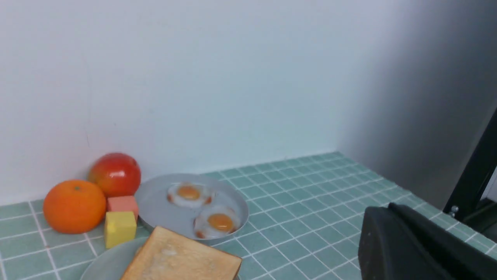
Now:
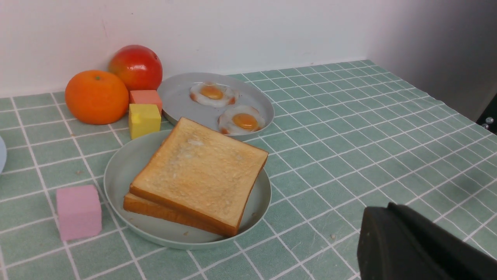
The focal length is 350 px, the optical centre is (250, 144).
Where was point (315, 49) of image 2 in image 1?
[287, 145]
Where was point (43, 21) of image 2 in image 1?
[29, 136]
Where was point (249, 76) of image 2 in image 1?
[225, 173]
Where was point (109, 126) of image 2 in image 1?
[85, 234]
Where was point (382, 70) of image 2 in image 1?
[351, 162]
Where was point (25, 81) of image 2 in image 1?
[5, 191]
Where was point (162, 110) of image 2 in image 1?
[138, 216]
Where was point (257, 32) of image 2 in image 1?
[232, 133]
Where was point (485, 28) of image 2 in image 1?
[443, 118]
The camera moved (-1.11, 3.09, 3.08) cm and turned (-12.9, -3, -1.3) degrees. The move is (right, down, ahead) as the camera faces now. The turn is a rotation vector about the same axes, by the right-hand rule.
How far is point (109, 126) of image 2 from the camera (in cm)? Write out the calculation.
In image 1: (85, 234)
Lens distortion: small
Without the rotation = (85, 234) rotated by (12.9, 3, 1.3) degrees = (110, 149)
Shift in y = 149 - 126 = 23 px
Pixels from centre = 149 - 144 = 5 px
Depth = (focal length · move down - pixels from centre · move ahead) / shift = (350 · 3.09 - 5 · 3.08) / 23 = (1081.5 - 15.4) / 23 = 1066.1 / 23 = 46.4 cm
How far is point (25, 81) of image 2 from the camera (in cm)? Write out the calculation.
In image 1: (5, 191)
Lens distortion: small
Without the rotation = (5, 191) rotated by (12.9, 3, 1.3) degrees = (32, 106)
Shift in y = 106 - 81 = 25 px
Pixels from centre = 106 - 144 = -38 px
Depth = (focal length · move down - pixels from centre · move ahead) / shift = (350 · 3.09 - (-38) · 3.08) / 25 = (1081.5 - (-117.04)) / 25 = 1198.54 / 25 = 47.9 cm
